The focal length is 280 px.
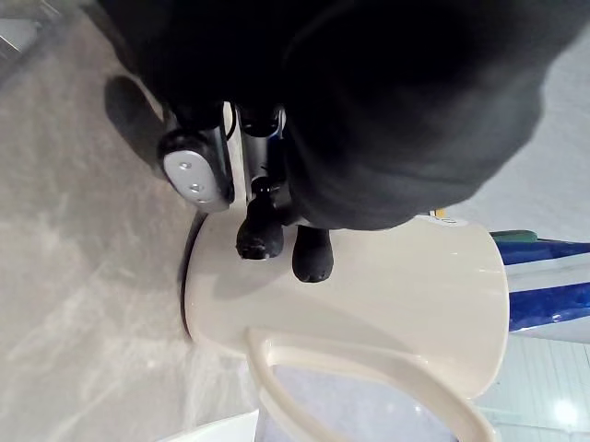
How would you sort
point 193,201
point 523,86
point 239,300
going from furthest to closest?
point 239,300 → point 193,201 → point 523,86

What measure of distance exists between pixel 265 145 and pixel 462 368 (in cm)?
11.9

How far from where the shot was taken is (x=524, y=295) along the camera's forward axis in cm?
14.9

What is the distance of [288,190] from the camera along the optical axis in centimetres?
9.0

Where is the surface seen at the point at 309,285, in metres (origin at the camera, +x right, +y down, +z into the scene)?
(0.003, 0.024, 0.121)

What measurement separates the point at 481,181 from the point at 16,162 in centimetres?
9.1

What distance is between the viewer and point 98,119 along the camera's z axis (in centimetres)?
6.3

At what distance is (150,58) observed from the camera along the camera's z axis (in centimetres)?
6.1

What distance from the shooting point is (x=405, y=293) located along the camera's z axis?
11.9 centimetres

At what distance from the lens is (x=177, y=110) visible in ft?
0.24

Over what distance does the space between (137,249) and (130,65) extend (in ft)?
0.16

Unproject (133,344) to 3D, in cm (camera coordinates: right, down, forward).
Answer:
(-4.5, 3.0, 7.5)

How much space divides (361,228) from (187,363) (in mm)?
95

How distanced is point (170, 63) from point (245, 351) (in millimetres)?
107

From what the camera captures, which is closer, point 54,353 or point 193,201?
point 54,353

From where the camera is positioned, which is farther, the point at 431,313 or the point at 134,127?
the point at 431,313

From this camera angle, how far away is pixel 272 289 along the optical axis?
0.12m

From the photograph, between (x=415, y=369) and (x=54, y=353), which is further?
(x=415, y=369)

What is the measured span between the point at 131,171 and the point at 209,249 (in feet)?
0.18

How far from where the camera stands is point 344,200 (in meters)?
0.07

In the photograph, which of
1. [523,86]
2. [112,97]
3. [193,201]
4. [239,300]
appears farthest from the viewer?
[239,300]

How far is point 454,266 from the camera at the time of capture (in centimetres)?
12.7

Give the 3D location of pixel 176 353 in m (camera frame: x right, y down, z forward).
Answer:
(-0.048, 0.047, 0.109)
